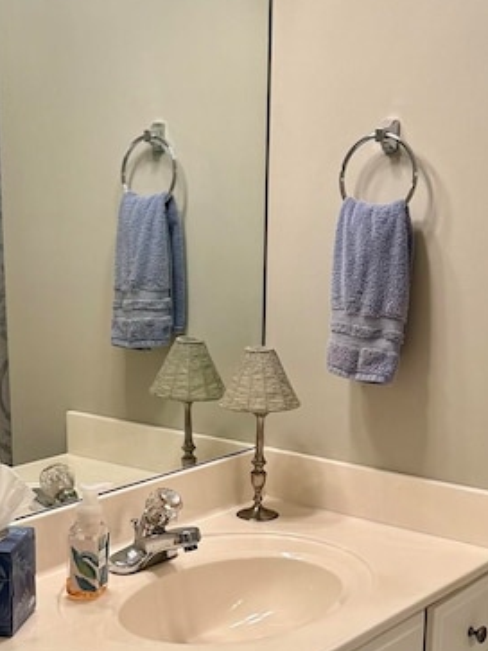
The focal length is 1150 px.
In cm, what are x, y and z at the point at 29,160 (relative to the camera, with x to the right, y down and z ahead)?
(-35, -27, 193)

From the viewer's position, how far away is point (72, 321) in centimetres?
205

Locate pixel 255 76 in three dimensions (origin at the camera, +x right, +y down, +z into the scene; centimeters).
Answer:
(2, -48, 230)

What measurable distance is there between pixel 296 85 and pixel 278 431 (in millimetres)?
675

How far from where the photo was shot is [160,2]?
217 cm

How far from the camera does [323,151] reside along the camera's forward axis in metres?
2.24

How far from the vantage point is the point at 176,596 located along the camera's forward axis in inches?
75.4

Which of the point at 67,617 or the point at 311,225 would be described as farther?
the point at 311,225

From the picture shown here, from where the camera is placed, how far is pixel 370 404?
221 centimetres

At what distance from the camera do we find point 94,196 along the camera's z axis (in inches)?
81.9

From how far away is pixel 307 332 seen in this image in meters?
2.30

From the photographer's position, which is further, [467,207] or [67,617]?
[467,207]

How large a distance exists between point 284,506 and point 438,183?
70cm

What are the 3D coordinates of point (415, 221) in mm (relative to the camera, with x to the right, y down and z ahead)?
(309, -184, 2129)

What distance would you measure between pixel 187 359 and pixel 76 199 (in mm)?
392

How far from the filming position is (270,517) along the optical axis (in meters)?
2.23

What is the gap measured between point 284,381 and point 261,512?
27cm

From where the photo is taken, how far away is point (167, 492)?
201cm

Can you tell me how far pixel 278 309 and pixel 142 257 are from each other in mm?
319

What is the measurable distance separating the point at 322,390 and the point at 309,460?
14cm
